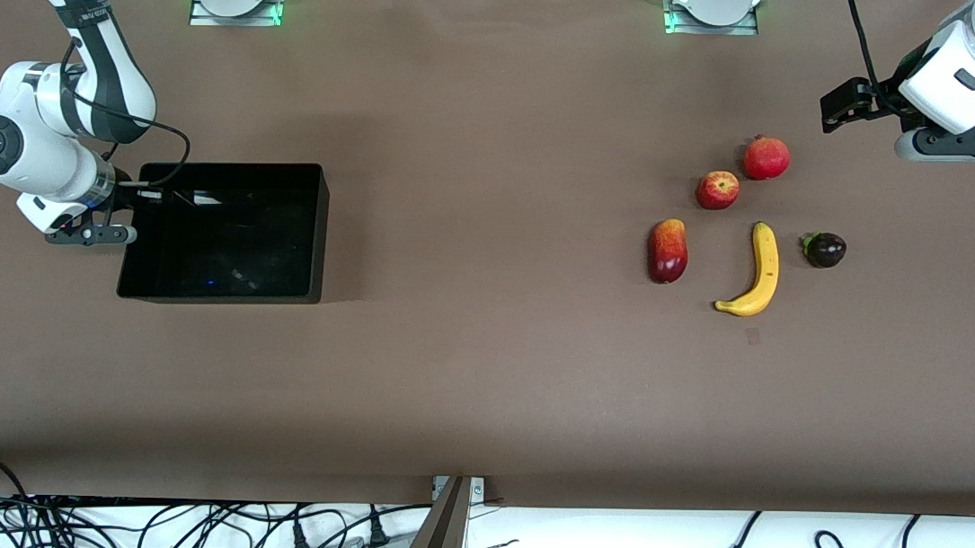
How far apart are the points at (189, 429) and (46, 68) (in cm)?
60.3
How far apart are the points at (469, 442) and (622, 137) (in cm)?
64.8
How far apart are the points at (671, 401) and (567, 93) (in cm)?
62.3
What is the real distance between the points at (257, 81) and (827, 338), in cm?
119.6
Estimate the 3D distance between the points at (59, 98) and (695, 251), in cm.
102.4
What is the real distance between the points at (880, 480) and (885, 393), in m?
0.14
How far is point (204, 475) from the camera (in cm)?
96.8
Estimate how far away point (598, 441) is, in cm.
98.9
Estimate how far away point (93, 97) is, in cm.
73.7
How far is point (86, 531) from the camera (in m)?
0.95
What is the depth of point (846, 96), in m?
0.61
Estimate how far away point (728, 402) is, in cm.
100.9
